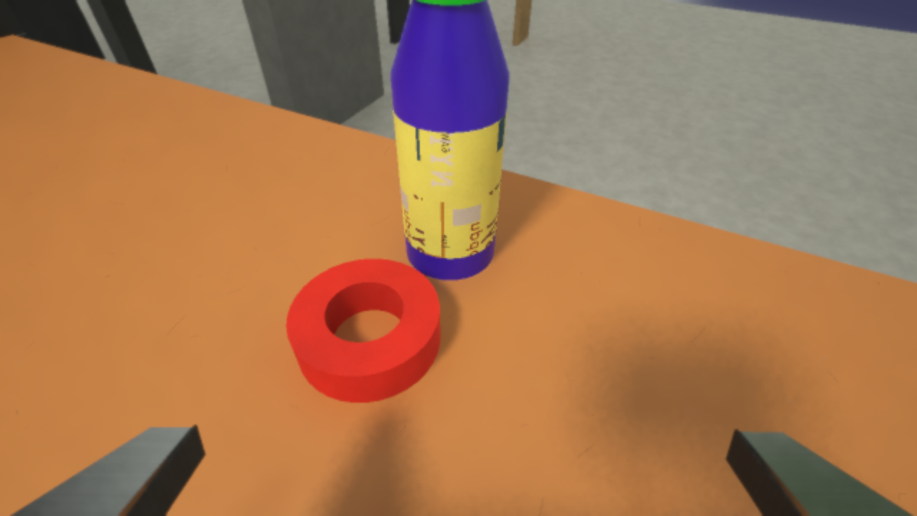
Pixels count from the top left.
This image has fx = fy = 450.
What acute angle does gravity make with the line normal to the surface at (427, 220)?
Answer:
90°
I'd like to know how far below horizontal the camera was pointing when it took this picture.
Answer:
43°
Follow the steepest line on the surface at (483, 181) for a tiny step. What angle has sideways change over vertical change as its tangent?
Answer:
0°
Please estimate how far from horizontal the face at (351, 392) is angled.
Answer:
90°
